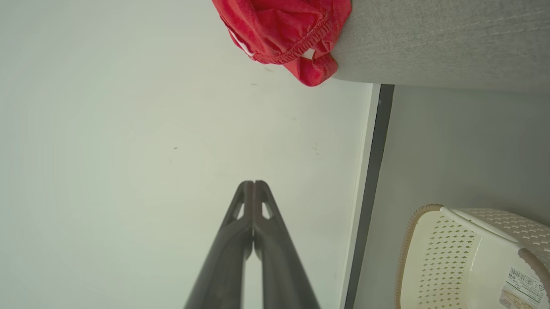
> Report the depth value at pixel (x=58, y=10).
A: 48.3 cm B: 100.8 cm
A
> What's the distance to pixel (x=189, y=122) from the camera position?
A: 33.0 cm B: 17.8 cm C: 61.0 cm D: 112.8 cm
C
> Quick check: how far is pixel (x=189, y=122) from pixel (x=416, y=126)?
A: 248.8 cm B: 26.5 cm C: 117.9 cm D: 55.9 cm
D
> Pixel (x=416, y=126) closer than 36 cm to the lens?
A: No B: Yes
A
> What's the distance to pixel (x=370, y=244) from the camera position?
A: 80.4 cm B: 118.3 cm
A
> How far away from the viewer does pixel (x=199, y=88) sit?
A: 58.8 cm B: 32.0 cm C: 17.4 cm D: 9.5 cm
A
